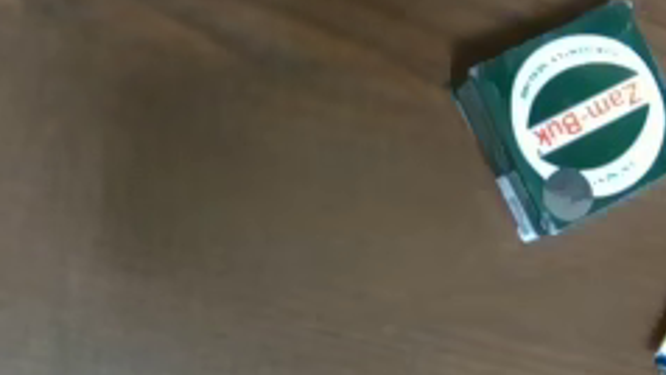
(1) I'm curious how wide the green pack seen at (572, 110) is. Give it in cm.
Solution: 6.5
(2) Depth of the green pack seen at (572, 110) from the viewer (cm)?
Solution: 30.2
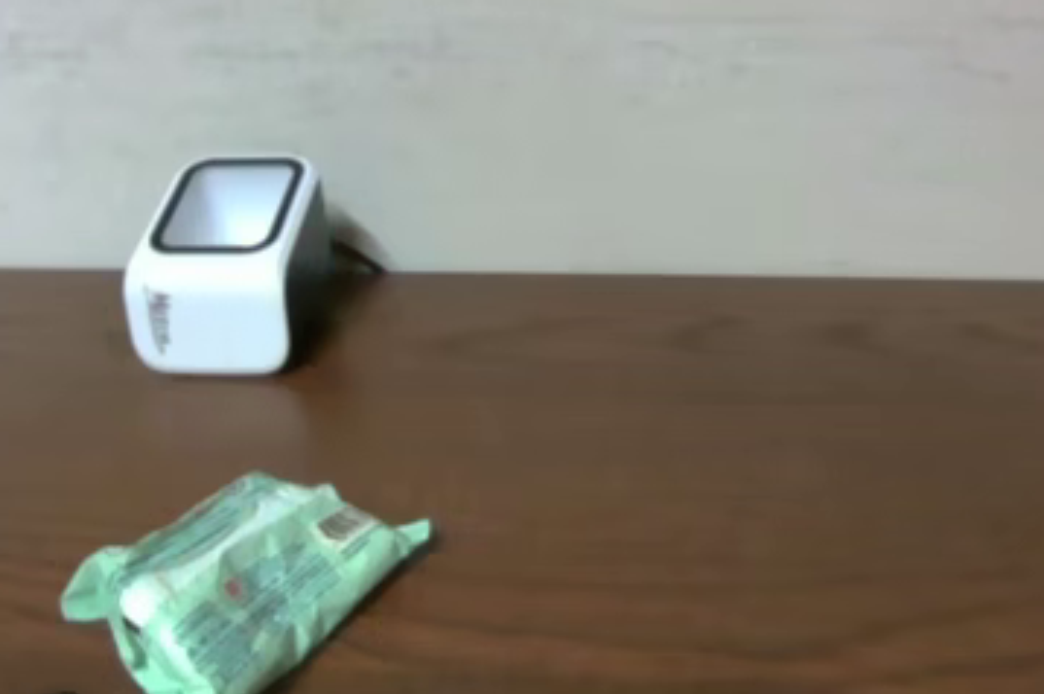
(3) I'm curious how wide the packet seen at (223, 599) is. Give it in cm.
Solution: 6.4
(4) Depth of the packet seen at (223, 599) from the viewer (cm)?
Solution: 30.5
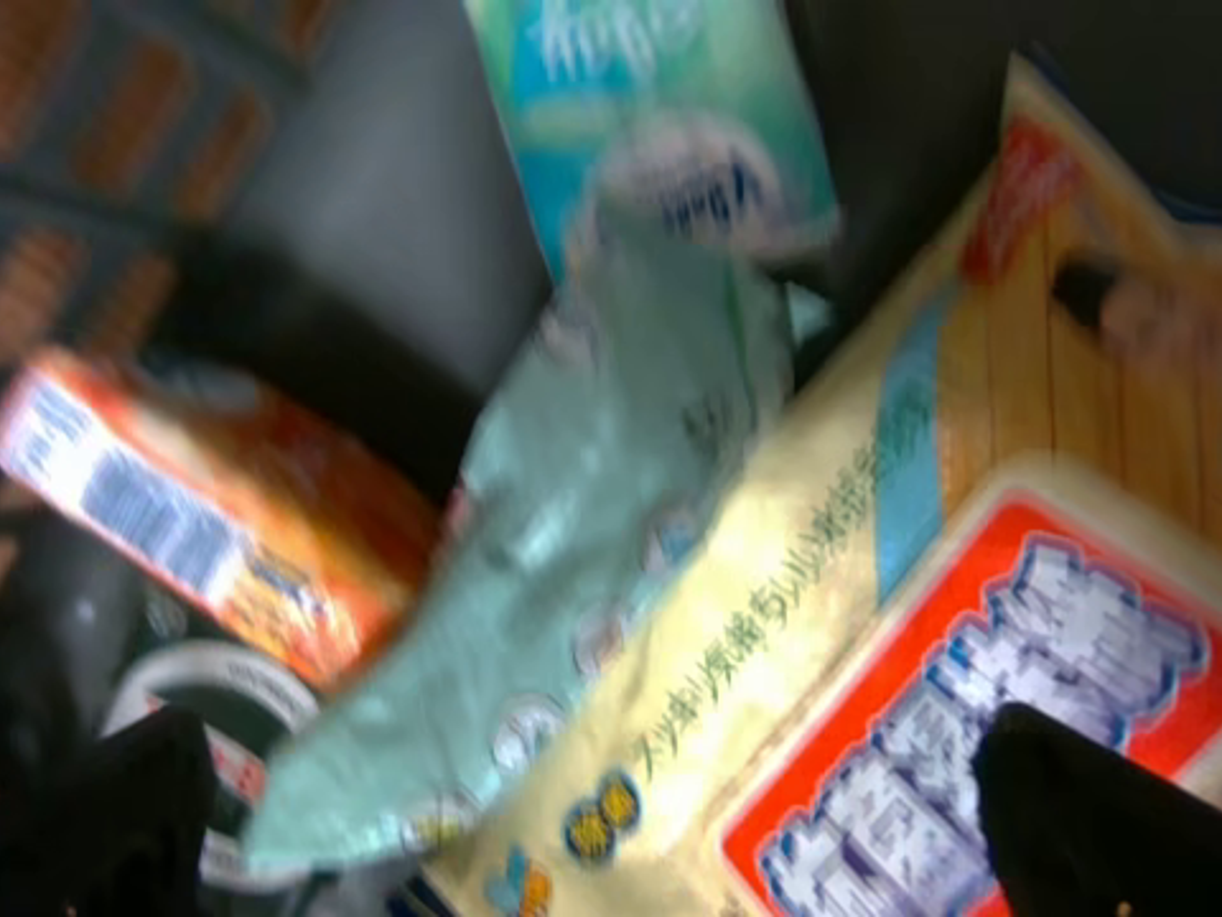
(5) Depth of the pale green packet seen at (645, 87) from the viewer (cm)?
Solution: 14.3
